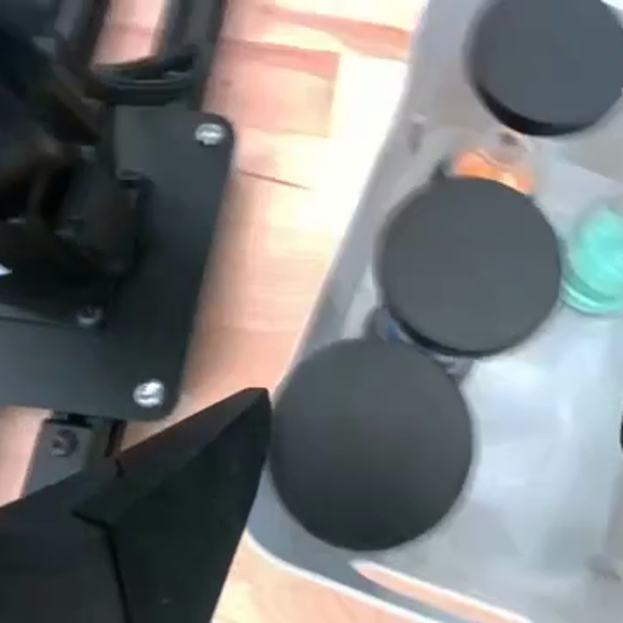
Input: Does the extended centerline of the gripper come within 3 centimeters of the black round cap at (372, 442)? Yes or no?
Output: yes
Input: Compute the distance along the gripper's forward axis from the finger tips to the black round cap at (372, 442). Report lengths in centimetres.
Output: about 1.1 centimeters
